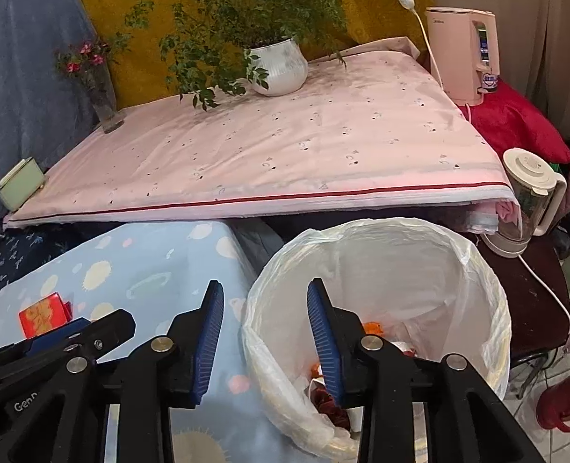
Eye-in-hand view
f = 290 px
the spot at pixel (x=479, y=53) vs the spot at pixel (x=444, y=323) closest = The spot at pixel (x=444, y=323)
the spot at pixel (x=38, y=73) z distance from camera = 27.4 in
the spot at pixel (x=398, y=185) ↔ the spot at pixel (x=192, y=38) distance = 21.0 in
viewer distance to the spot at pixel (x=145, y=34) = 30.9 in
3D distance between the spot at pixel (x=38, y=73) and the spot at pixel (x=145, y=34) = 19.1 in
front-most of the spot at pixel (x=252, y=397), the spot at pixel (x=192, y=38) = The spot at pixel (x=252, y=397)
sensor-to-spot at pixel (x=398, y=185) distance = 13.2 in
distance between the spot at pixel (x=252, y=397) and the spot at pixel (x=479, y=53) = 30.7 in
